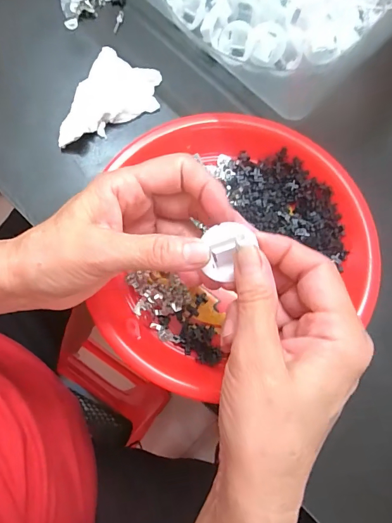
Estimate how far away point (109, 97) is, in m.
0.32
